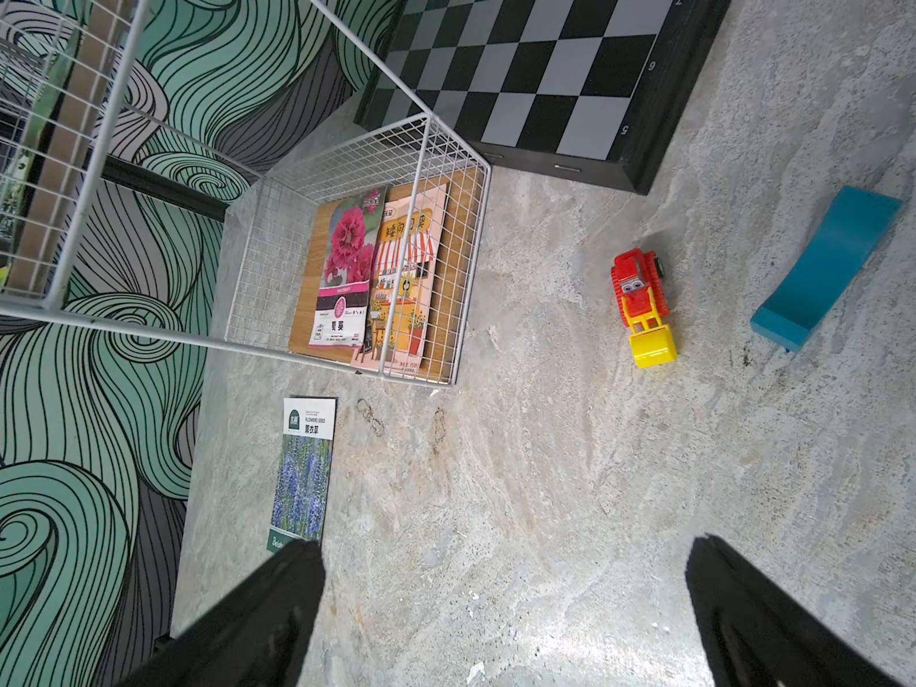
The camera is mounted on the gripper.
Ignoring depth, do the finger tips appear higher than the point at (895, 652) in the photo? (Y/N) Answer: Y
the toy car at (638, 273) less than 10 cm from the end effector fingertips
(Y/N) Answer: N
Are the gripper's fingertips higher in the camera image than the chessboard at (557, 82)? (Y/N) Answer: N
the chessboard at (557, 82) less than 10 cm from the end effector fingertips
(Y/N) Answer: N
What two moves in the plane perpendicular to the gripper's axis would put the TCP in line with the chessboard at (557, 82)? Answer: right 4.7 cm, up 12.1 cm
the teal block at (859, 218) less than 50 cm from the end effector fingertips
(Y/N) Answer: Y
